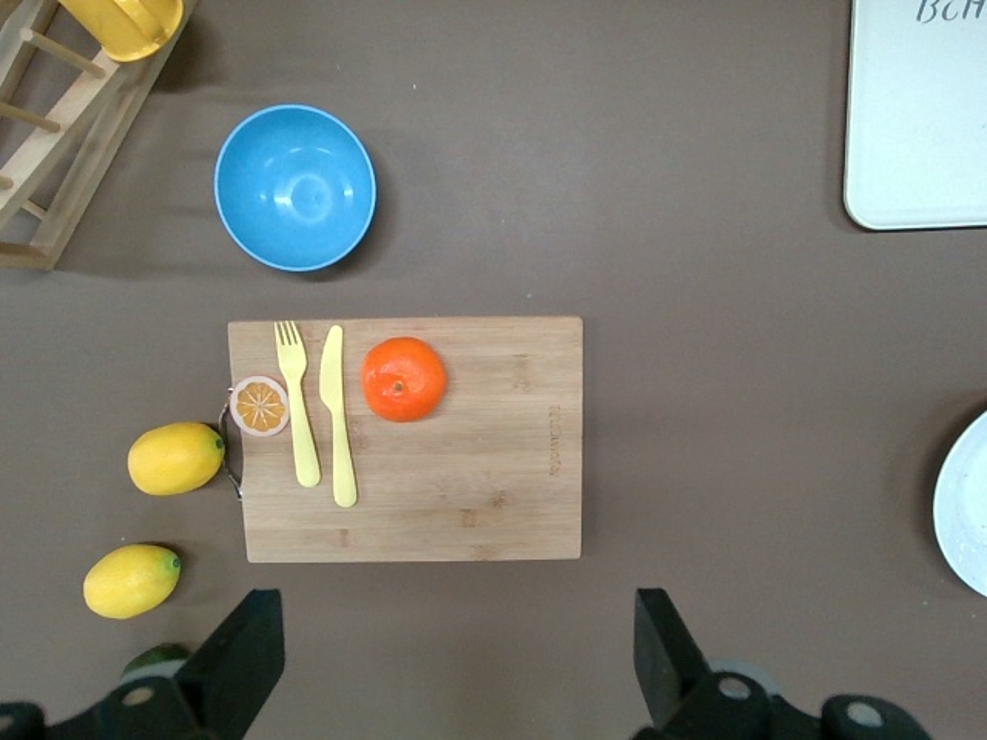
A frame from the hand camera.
Along where the gripper points, the separation between its tips and the orange at (x=403, y=373) is 0.349 m.
Compared with the fingertips, the orange at (x=403, y=373) sits off to the side by 0.071 m left.
The distance from the fingertips to the cutting board at (x=478, y=481) is 0.414 m.
Looking through the wrist camera, the vertical separation between the gripper's forward line and the orange at (x=403, y=373) is 0.034 m up.
